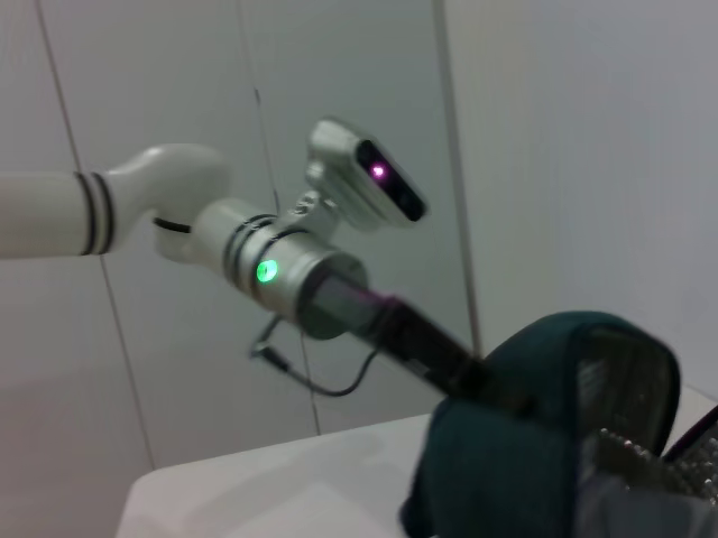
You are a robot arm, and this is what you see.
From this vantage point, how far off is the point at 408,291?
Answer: 143 centimeters
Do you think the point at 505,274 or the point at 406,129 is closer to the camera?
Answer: The point at 505,274
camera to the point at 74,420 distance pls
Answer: 148 centimeters
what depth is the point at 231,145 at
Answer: 136 centimeters
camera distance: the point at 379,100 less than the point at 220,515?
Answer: No
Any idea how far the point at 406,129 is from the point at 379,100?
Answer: 8 centimeters
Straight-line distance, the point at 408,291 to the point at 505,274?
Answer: 31 centimeters
